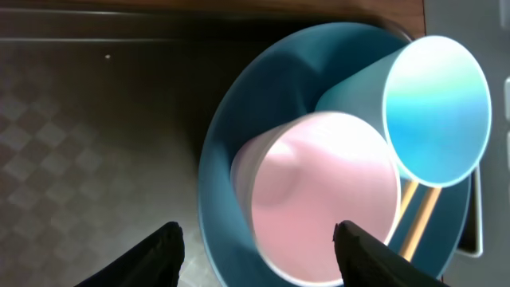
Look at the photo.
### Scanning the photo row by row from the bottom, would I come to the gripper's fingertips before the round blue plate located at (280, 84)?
yes

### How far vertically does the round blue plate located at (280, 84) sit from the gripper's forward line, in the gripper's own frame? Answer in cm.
up 2.9

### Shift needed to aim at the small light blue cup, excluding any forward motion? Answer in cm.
right 10.5 and up 2.8

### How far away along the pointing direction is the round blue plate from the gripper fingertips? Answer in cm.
11.1

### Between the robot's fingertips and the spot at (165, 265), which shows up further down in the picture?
the spot at (165, 265)

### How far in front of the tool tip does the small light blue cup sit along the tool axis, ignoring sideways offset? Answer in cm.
9.3

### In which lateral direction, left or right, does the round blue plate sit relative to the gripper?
right

